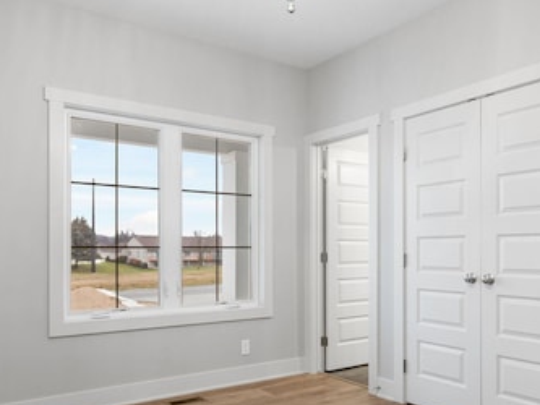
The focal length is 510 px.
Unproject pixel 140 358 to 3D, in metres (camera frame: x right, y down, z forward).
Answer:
(-0.98, 1.20, 3.82)

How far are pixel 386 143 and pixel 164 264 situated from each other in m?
2.02

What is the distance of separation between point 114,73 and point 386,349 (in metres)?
2.95

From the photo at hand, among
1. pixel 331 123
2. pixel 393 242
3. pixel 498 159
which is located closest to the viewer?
pixel 498 159

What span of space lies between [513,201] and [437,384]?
4.55 ft

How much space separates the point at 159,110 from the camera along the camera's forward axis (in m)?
4.11

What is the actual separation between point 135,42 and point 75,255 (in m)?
1.67

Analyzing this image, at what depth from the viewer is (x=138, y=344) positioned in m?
3.83

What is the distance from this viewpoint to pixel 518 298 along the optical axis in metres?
3.00

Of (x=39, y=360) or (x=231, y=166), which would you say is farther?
(x=231, y=166)

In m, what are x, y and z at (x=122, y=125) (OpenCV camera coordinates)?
(-1.13, -0.58, 4.04)

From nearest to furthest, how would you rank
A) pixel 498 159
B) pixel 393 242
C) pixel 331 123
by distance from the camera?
pixel 498 159
pixel 393 242
pixel 331 123

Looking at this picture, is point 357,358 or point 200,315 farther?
point 357,358

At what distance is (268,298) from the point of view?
4.51m

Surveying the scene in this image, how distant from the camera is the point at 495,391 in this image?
3.07 meters

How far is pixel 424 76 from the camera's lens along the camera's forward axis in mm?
3758

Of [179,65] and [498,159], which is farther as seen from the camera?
[179,65]

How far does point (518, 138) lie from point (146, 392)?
314 cm

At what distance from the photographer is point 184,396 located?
3906 mm

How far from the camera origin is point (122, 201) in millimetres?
4010

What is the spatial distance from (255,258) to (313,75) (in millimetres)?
1798

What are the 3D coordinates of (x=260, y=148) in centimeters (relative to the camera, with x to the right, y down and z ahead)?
(-8, -47, 466)

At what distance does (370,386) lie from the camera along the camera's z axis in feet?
13.0
